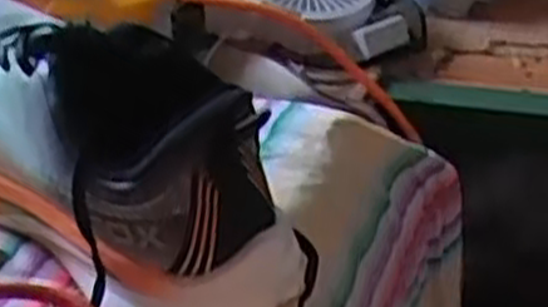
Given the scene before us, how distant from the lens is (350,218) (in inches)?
23.66

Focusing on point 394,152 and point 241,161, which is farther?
point 394,152

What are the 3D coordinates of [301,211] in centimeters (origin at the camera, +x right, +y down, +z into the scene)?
(1.6, 3.4, 57.8)

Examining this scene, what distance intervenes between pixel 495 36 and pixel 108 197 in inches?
21.32

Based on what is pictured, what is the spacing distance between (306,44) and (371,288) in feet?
0.915

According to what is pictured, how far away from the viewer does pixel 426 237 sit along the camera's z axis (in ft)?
2.300

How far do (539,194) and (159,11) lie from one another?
0.526 m

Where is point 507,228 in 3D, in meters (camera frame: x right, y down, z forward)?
(0.268, 0.086, 1.128)

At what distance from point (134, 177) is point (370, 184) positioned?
0.786ft

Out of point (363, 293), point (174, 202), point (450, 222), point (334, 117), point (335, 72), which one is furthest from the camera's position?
point (335, 72)

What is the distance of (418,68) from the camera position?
0.842 m

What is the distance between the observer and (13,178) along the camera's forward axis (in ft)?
1.630

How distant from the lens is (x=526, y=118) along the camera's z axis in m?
0.774

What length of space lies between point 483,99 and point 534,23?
16.0 centimetres

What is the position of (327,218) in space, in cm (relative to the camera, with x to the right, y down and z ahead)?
(3.2, 3.9, 58.7)

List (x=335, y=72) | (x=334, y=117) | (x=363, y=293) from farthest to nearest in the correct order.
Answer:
(x=335, y=72) → (x=334, y=117) → (x=363, y=293)

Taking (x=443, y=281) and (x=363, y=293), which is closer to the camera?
(x=363, y=293)

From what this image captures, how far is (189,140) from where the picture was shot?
427mm

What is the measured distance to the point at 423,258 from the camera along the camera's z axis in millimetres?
689

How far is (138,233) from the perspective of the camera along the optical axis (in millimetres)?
439

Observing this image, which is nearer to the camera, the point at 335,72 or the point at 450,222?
the point at 450,222

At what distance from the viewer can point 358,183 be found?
0.621 metres

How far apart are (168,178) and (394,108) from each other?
1.296 ft
